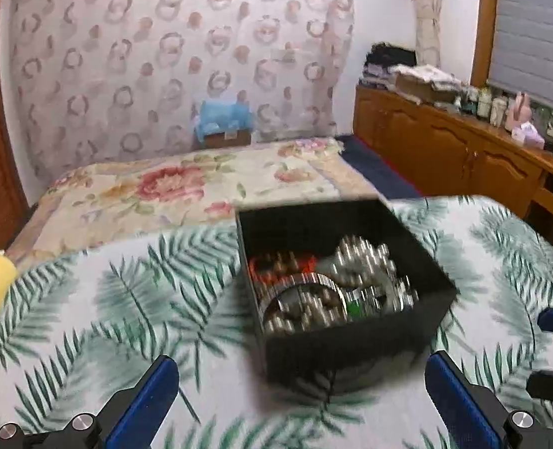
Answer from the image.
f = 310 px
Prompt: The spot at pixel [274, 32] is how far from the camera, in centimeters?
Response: Approx. 176.6 cm.

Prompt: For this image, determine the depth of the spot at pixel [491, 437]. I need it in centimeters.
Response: Approx. 4.9 cm.

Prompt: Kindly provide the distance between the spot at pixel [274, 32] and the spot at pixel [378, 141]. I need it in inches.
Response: Approx. 40.6 in.

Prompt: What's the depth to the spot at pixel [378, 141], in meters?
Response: Approx. 1.992 m.

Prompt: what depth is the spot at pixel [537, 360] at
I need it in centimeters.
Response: Approx. 16.9 cm.

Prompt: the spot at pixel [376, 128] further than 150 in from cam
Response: No.

